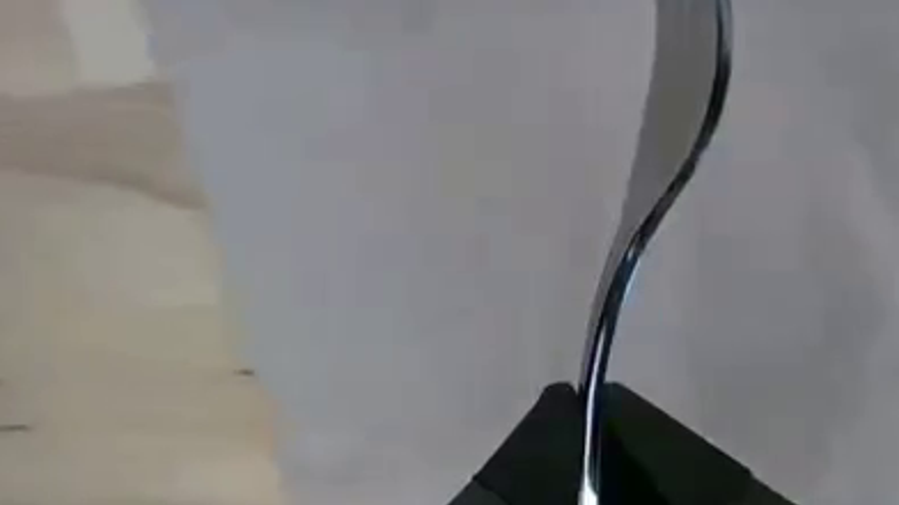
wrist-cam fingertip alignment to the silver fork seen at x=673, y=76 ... right: 16 millimetres / up: 46 millimetres
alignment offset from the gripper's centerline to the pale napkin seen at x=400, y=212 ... left: 32 millimetres / up: 21 millimetres
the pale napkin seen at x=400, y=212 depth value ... 139 millimetres
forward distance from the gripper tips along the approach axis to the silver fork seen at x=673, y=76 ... 35 millimetres
